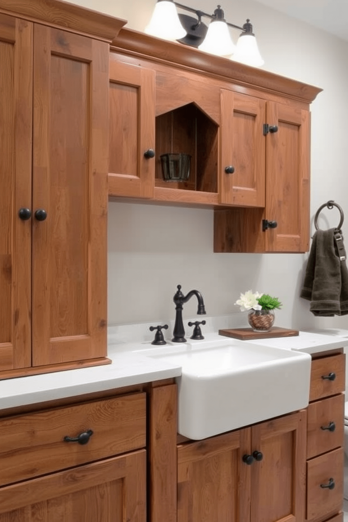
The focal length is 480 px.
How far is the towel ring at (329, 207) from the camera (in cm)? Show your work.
Edge pixels: (314, 216), (344, 216)
Actual size ≈ 17.2 cm
Size in pixels = 344 - 314 = 30 px
Depth = focal length · actual size / size in pixels = 480 · 17.2 / 30 = 275.2 cm
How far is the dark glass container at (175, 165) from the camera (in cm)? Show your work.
Edge pixels: (161, 166), (190, 166)
Actual size ≈ 12.3 cm
Size in pixels = 190 - 161 = 29 px
Depth = focal length · actual size / size in pixels = 480 · 12.3 / 29 = 203.6 cm
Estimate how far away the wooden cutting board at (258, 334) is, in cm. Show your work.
Edge pixels: (218, 334), (298, 330)
Actual size ≈ 38.1 cm
Size in pixels = √((298 - 218)² + (334 - 330)²) = 80 px
Depth = focal length · actual size / size in pixels = 480 · 38.1 / 80 = 228.6 cm
